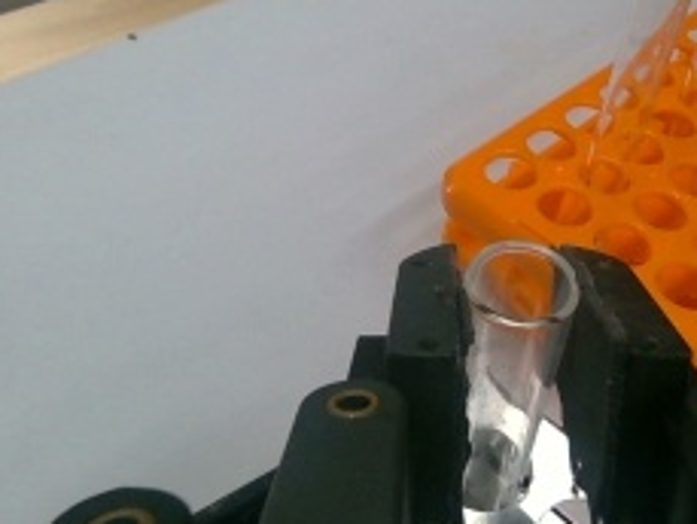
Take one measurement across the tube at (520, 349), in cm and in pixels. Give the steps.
Physical size ≈ 4.0 cm
Opposite edges: (520, 242), (520, 492)
Apparent size = 492 − 242 = 250 px
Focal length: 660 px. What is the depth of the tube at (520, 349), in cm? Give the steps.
Distance = focal length × physical size ÷ apparent size = 660 × 4.0 ÷ 250 = 10.6 cm
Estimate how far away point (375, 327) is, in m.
0.236
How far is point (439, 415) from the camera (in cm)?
8.2
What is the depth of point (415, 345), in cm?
8.3
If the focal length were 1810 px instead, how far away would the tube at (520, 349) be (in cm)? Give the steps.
Distance = focal length × physical size ÷ apparent size = 1810 × 4.0 ÷ 250 = 29.0 cm
